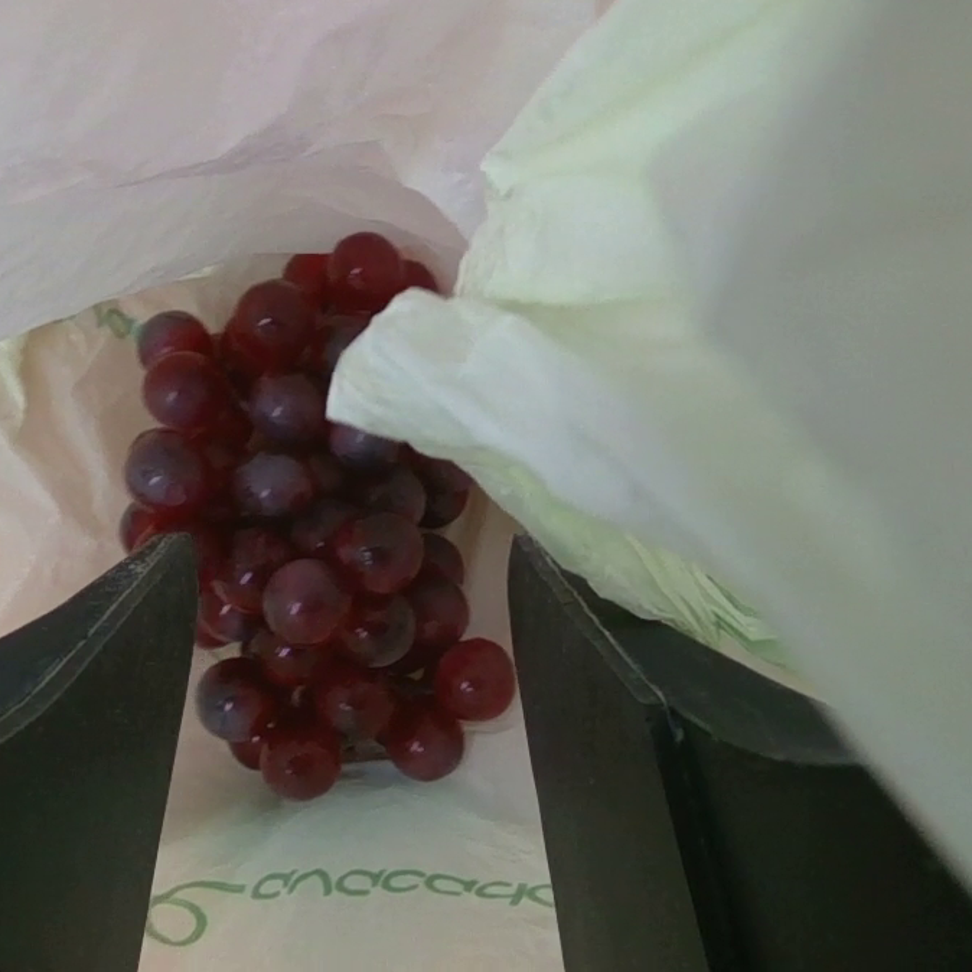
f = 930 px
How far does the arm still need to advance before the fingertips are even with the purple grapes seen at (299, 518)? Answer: 4.7 centimetres
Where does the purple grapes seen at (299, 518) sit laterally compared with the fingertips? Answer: 1.2 centimetres to the left
